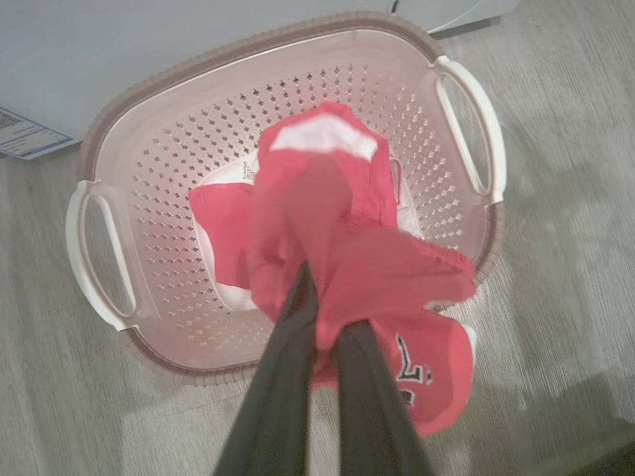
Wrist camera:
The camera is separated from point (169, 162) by 14 inches.
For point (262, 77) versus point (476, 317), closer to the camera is point (262, 77).
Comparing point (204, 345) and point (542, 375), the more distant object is point (542, 375).
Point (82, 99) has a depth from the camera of 13 inches.
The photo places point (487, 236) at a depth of 9 inches.
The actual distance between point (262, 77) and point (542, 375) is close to 18 inches.
